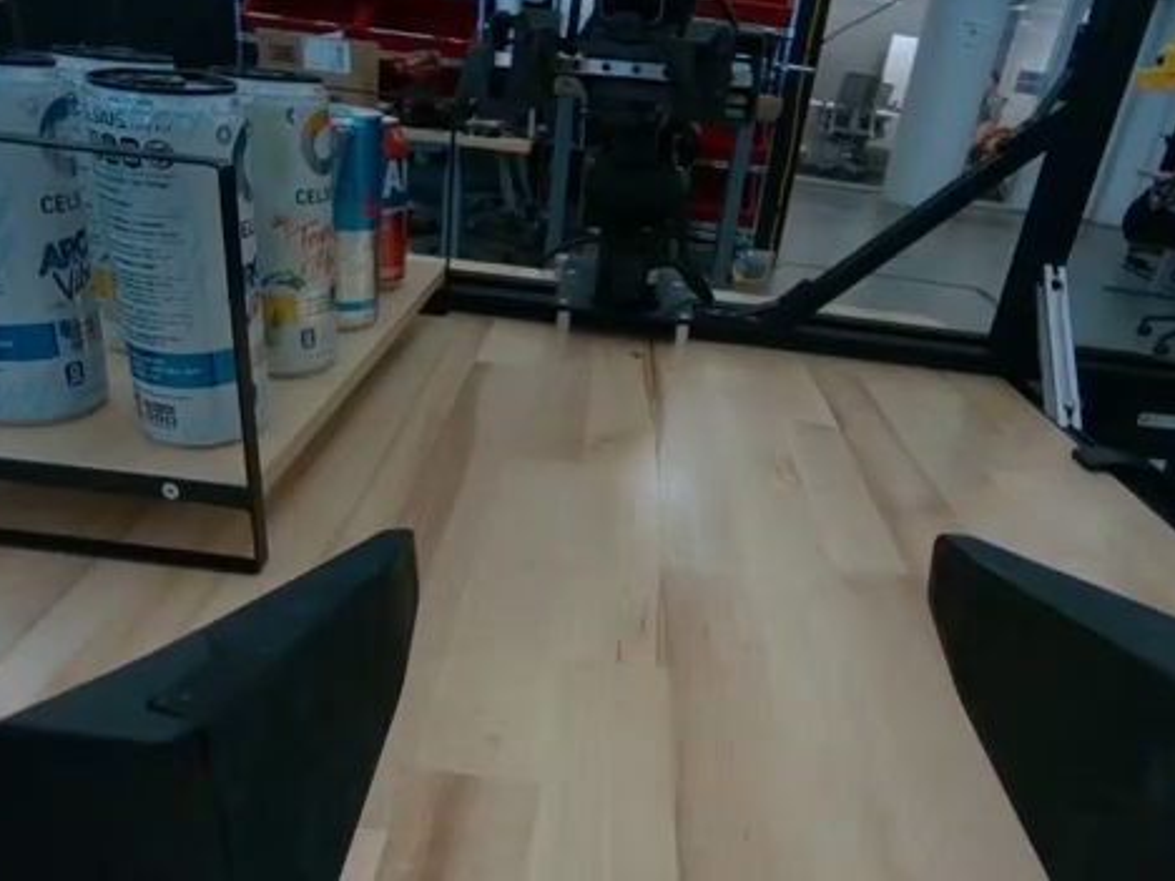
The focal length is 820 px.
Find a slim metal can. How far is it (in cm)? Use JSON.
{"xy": [355, 204], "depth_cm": 49.7}
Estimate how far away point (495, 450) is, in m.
0.50
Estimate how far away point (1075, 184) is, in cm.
69.1
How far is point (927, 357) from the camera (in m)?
0.77
